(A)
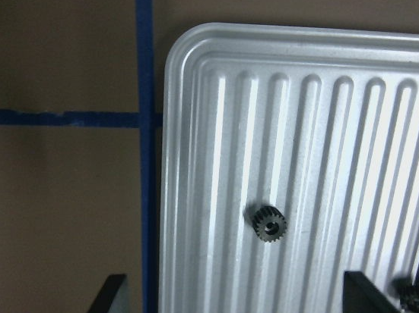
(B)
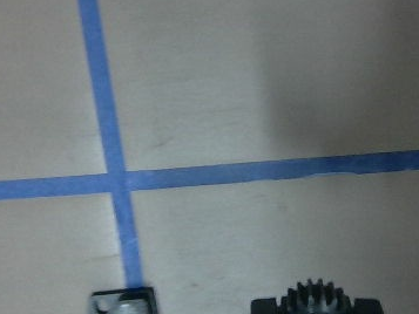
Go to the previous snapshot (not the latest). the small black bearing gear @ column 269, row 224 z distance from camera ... 24.0 cm
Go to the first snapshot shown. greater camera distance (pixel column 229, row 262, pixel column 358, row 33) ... Pixel column 229, row 262
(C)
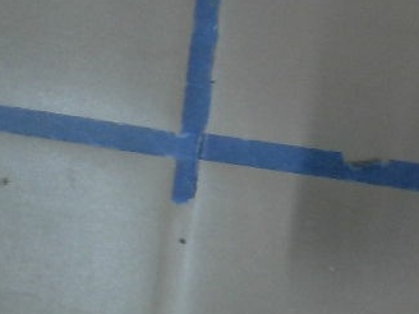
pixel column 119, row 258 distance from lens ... 22.9 cm
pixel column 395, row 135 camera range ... 21.4 cm
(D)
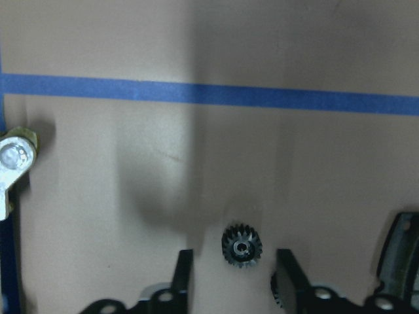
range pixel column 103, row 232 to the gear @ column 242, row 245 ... 7.7 cm
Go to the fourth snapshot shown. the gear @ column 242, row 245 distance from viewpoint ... 16.7 cm
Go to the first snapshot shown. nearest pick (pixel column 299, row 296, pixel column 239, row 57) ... Pixel column 239, row 57
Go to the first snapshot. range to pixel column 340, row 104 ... 22.5 cm
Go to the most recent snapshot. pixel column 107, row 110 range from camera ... 15.6 cm
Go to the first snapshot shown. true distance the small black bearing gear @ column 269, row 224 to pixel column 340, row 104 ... 9.1 cm
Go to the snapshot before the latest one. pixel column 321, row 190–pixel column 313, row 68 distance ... 4.4 cm
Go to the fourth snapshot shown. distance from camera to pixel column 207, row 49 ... 15.2 cm
